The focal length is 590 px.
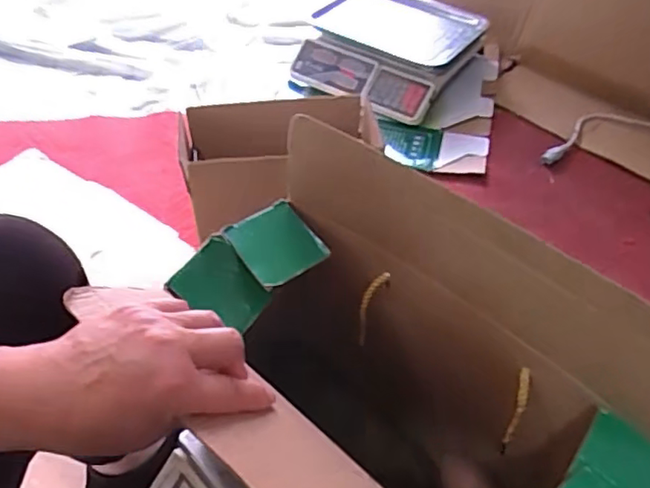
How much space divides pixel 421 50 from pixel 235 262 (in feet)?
3.466

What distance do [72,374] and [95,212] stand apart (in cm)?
81.0

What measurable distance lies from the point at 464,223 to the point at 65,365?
26.2 cm

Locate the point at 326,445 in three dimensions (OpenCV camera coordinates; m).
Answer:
(0.001, 0.123, 0.366)

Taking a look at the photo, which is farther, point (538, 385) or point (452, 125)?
point (452, 125)

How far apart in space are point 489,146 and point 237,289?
0.827 m

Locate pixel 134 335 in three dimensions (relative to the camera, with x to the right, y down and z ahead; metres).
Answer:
(-0.102, 0.049, 0.319)

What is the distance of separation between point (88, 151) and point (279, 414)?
3.177 ft

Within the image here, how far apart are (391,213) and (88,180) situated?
2.709 ft

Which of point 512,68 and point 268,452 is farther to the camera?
point 512,68

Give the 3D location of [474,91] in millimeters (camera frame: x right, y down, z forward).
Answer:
(330, -336, 1305)

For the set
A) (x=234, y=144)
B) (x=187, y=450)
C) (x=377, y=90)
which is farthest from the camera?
(x=377, y=90)

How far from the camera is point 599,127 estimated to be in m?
1.226

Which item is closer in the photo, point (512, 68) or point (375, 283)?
point (375, 283)

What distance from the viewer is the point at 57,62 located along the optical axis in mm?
1403

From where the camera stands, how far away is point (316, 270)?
0.559 metres

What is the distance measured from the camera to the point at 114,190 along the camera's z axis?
110.9cm

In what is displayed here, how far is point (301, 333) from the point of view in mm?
622

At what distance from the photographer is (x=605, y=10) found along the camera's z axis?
4.424ft

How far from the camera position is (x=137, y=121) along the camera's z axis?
4.044 feet

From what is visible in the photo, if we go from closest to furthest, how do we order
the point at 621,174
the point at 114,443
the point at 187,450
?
the point at 114,443 < the point at 187,450 < the point at 621,174

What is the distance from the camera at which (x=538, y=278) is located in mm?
389

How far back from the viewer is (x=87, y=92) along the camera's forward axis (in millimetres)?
1342
